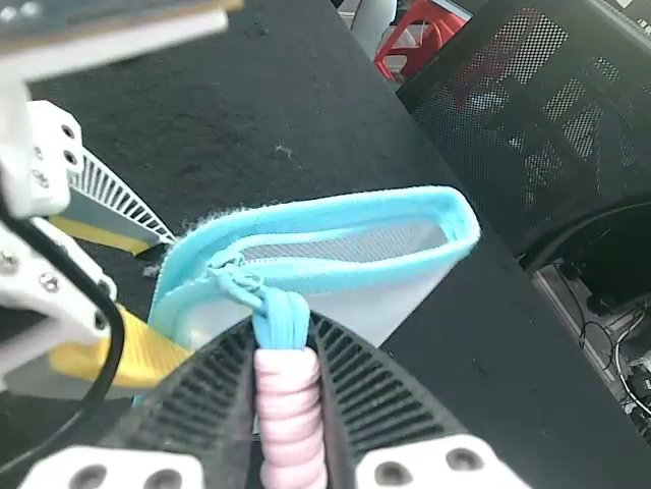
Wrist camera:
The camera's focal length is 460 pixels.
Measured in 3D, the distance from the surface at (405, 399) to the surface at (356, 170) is 40.3 centimetres.
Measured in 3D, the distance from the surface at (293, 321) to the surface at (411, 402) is 3.5 centimetres.
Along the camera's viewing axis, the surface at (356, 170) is 47.9 centimetres out.
